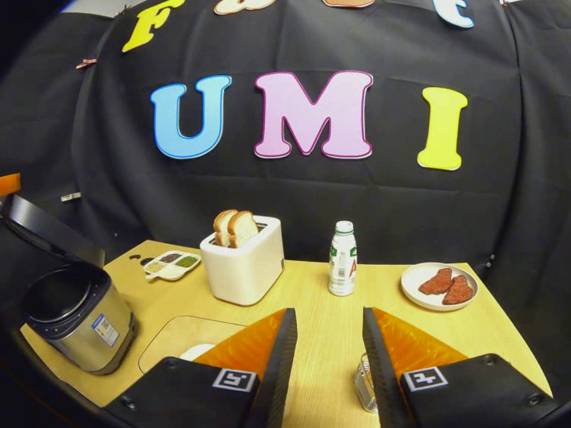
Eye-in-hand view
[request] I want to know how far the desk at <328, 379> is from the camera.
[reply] ~11.9 in.
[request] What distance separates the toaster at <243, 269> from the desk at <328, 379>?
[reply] ~11.4 in.
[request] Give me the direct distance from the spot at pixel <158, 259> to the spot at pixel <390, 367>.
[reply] ~30.6 in.
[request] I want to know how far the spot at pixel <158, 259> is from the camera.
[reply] ~27.5 in.
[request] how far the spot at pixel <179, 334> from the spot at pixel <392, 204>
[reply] ~27.2 in.
